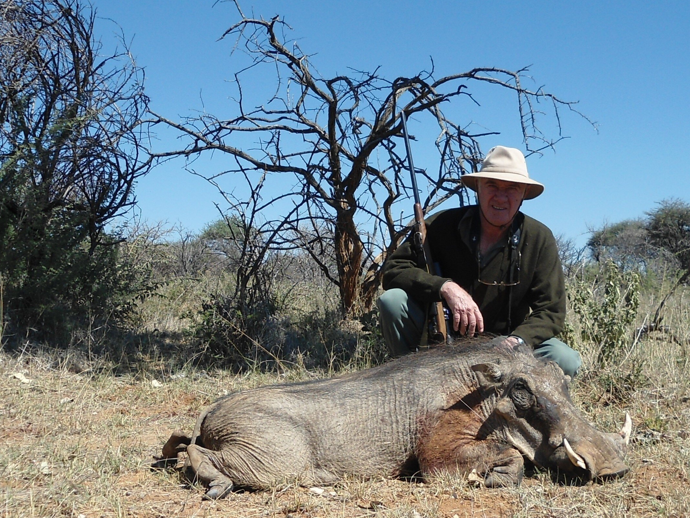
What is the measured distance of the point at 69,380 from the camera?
22.2 feet

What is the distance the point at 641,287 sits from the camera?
7.99 metres

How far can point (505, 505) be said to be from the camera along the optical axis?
3746 millimetres

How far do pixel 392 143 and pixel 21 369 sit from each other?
4.33 m

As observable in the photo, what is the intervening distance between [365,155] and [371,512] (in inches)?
181

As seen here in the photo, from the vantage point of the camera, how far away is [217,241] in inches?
710

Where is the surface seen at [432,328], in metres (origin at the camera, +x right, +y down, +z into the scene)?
(0.64, 0.51, 5.31)

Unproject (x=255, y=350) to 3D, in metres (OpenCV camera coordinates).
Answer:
(-0.95, 0.98, 7.86)

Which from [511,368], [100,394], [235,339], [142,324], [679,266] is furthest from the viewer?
[679,266]

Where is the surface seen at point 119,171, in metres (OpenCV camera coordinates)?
(-2.74, -1.06, 9.01)

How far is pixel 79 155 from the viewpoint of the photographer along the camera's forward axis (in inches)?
339

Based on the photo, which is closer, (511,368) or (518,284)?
(511,368)

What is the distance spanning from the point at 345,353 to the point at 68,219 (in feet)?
11.8

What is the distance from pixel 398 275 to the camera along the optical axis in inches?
212

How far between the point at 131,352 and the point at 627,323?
512 cm

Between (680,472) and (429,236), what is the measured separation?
2374mm

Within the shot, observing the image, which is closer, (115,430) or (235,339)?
(115,430)

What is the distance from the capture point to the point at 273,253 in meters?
8.64

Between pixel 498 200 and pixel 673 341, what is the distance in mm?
3043

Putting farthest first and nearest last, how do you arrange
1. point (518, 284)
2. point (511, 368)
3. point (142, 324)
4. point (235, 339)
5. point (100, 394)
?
point (142, 324) > point (235, 339) > point (100, 394) > point (518, 284) > point (511, 368)

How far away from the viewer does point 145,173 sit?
8966 mm

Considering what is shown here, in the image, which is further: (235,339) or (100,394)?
(235,339)

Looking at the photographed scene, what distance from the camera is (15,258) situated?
7934mm
